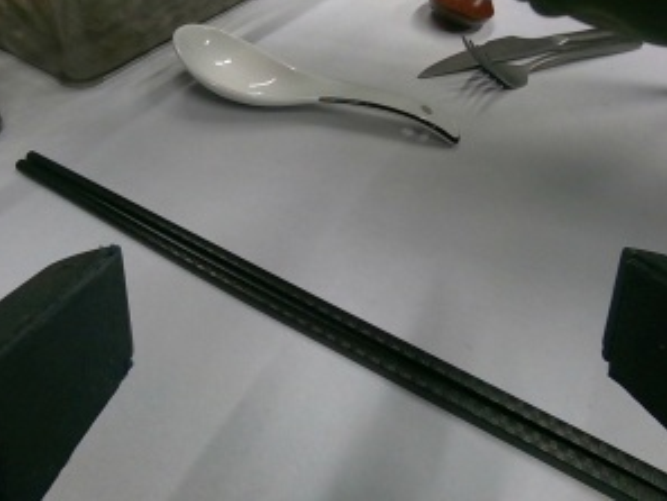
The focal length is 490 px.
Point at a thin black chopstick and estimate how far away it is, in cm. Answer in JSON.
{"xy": [605, 468], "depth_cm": 13.8}
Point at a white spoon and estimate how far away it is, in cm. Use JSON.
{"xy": [252, 79], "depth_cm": 21.7}
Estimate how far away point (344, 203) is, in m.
0.19
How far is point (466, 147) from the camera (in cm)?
23.2
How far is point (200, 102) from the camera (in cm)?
21.9
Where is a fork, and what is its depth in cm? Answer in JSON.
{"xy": [510, 75], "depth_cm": 28.1}
